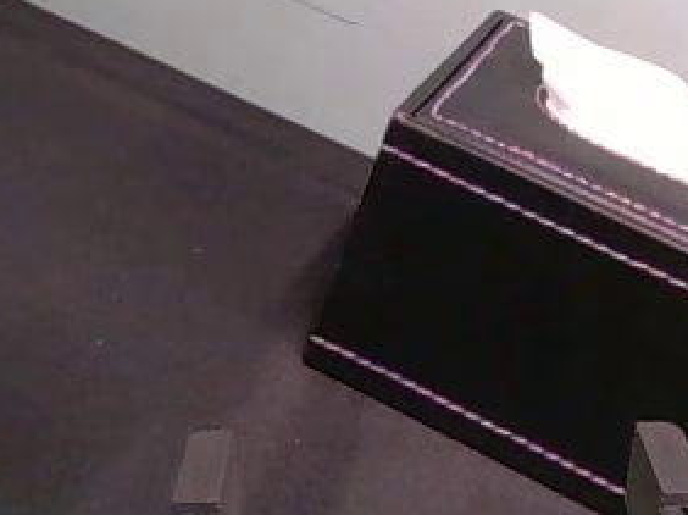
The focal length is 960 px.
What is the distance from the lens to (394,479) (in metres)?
0.288

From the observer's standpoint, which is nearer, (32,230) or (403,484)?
(403,484)

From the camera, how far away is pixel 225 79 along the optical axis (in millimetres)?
750

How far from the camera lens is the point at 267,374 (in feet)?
1.010

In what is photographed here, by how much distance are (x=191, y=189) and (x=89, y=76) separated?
0.287ft

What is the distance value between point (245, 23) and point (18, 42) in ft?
1.017

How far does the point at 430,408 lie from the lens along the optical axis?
30.6 cm

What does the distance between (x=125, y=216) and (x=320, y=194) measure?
0.087 meters

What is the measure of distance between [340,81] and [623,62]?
424 millimetres

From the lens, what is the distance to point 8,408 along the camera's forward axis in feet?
0.879

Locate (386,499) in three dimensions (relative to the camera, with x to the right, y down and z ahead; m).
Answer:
(0.012, 0.070, 0.282)

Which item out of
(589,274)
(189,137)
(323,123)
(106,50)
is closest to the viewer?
(589,274)

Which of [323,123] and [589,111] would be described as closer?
[589,111]

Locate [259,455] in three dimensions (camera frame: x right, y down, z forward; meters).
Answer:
(-0.024, 0.057, 0.281)

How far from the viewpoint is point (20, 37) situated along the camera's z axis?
43.4 centimetres

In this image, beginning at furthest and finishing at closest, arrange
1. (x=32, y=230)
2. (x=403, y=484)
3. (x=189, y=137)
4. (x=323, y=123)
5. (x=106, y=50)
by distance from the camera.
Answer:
(x=323, y=123) → (x=106, y=50) → (x=189, y=137) → (x=32, y=230) → (x=403, y=484)

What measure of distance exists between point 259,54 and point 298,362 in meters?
0.454

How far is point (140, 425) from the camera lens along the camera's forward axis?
0.909ft

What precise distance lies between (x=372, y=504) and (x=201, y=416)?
0.056 meters

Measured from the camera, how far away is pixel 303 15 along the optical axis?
69.9cm

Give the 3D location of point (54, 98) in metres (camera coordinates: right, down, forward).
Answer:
(-0.121, -0.067, 0.402)

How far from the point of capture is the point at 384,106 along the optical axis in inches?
27.89

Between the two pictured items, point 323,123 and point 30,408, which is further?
point 323,123
